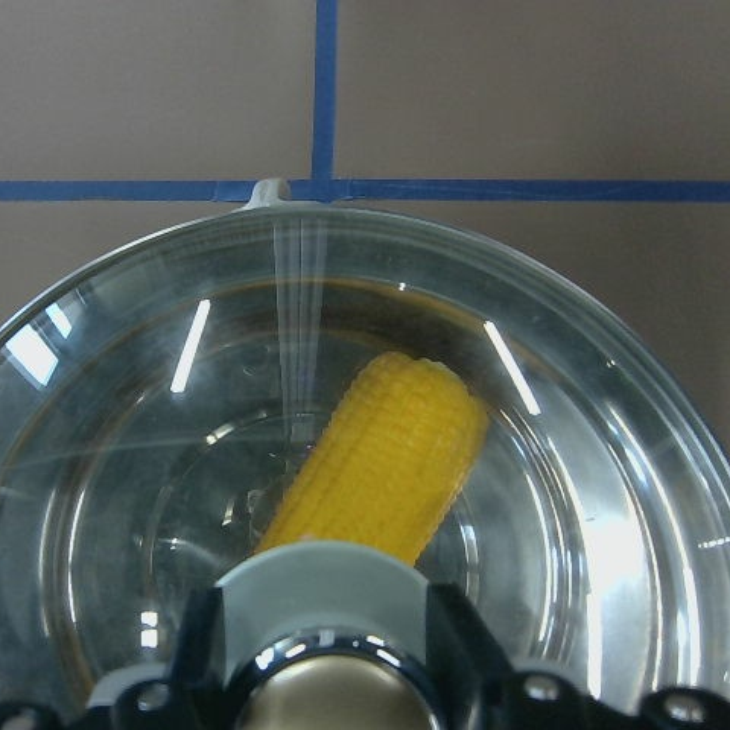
Sideways, where's the corn compared to the fingertips?

27 mm right

With 100 mm more along my pointing direction, would I still be short of the corn? Return a boolean.

false

